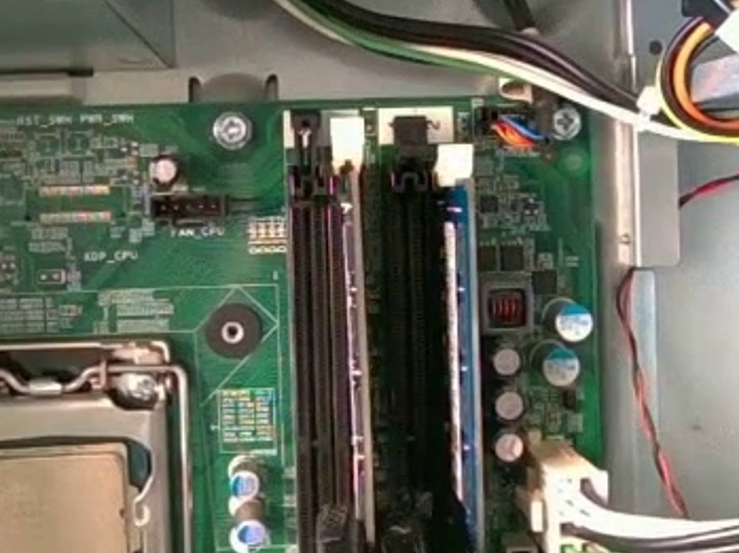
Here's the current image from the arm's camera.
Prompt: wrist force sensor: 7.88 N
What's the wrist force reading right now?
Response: The wrist force sensor reads 7.88 N.

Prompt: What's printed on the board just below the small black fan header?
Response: It's marked FAN_CPU in white lettering.

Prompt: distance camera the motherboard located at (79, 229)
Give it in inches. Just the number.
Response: 7.0

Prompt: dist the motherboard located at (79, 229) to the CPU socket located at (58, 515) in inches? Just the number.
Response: 2.4

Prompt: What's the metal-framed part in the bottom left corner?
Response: That's the CPU socket, with a processor held in it by a metal retention frame.

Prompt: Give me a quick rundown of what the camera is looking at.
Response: It's the inside of a metal computer case, looking at a green circuit board with a processor, memory slots and small capacitors. Bundles of coloured cables run across the top and down the right side.

